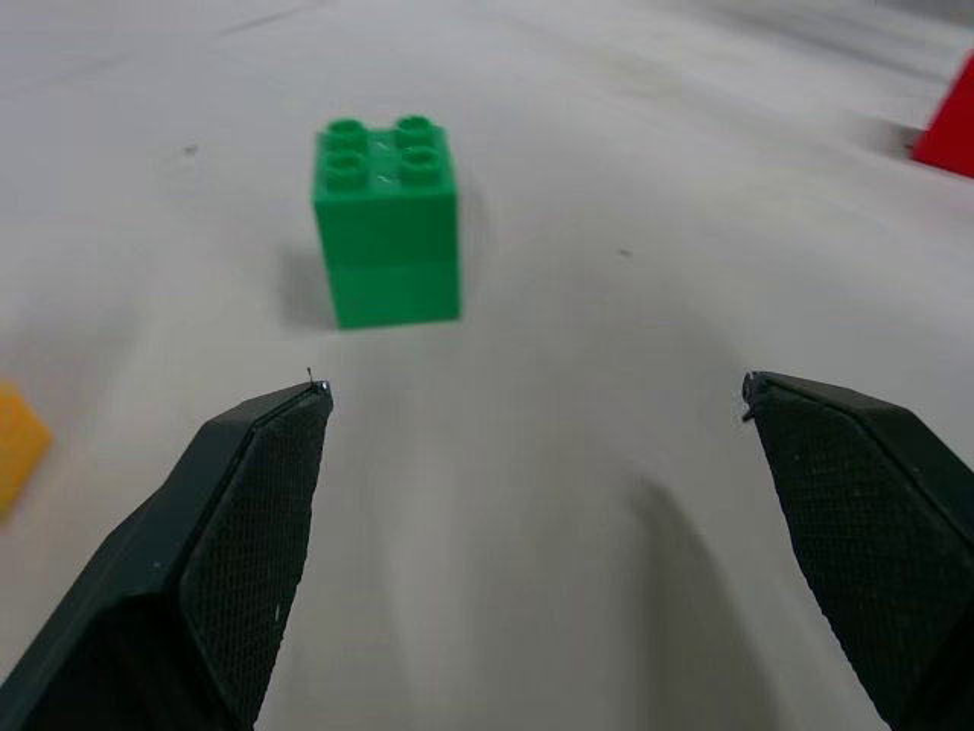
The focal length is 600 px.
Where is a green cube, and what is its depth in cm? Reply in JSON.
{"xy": [385, 218], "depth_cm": 12.7}
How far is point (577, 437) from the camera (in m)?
0.126
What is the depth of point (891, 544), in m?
0.066
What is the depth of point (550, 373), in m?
0.140
